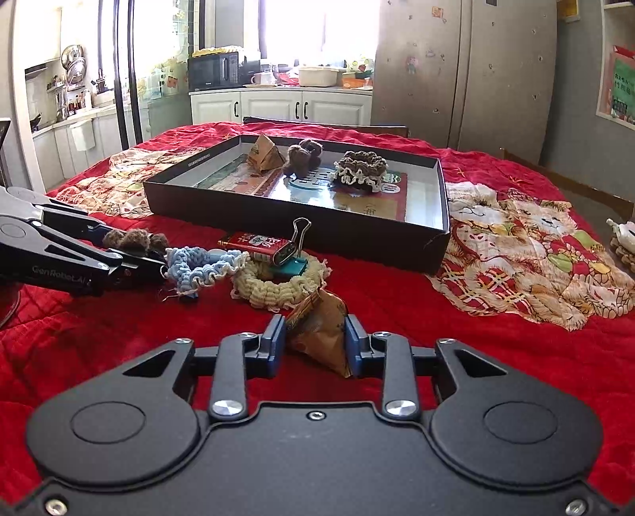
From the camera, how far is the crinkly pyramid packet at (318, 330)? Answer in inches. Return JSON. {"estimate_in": 5.4}
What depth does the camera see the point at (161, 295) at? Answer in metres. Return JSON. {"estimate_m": 0.204}
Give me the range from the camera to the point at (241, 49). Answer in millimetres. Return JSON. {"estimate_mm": 1751}
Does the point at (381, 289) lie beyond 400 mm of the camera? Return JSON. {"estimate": false}
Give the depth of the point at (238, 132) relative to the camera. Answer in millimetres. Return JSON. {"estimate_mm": 618}
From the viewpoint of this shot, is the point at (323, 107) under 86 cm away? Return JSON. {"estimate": false}
